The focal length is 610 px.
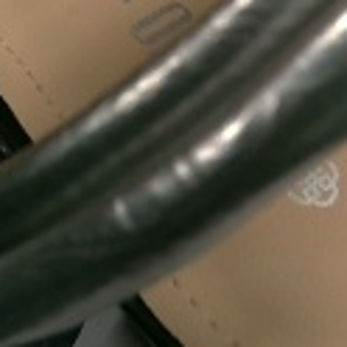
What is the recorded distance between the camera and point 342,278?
0.073 metres

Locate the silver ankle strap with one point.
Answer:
[222, 54]

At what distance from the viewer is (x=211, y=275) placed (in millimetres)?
75

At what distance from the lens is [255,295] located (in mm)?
73

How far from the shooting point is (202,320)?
72 millimetres

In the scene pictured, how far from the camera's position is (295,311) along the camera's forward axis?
7.2cm

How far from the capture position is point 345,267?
0.240ft

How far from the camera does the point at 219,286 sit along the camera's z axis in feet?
0.242
